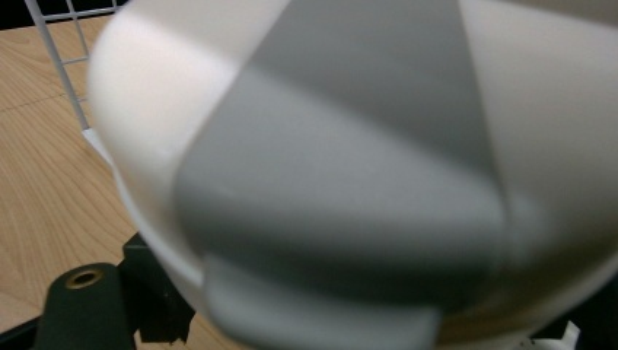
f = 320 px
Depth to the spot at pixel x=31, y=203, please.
~0.19 m
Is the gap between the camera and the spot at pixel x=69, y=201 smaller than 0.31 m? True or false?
True
